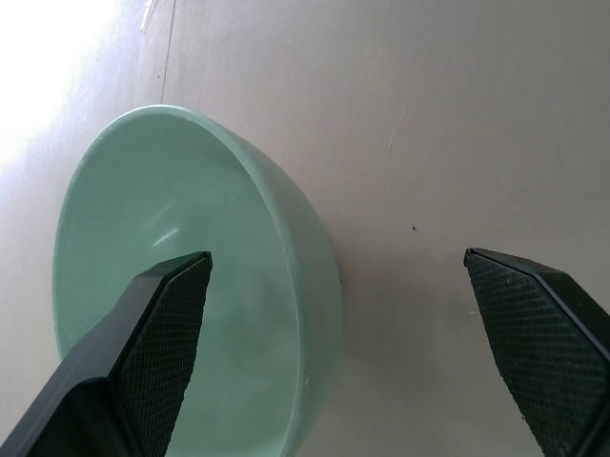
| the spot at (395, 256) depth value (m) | 0.13 |
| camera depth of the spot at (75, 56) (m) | 0.26 |
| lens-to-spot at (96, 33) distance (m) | 0.25 |
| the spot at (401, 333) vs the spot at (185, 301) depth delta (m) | 0.04 |
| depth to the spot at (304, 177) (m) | 0.15 |
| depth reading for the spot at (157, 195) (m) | 0.15 |
